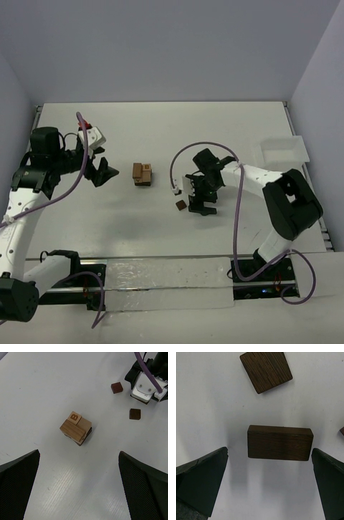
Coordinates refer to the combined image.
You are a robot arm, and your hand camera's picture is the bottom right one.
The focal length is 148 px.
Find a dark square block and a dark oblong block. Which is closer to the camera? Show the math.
Dark square block: at (266, 367), depth ≈ 10.5 cm
Dark oblong block: at (280, 443), depth ≈ 13.6 cm
Depths: 10.5 < 13.6
Closer to the camera: dark square block
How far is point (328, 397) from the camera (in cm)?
12.8
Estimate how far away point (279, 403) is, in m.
0.13
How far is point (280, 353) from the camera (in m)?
0.10
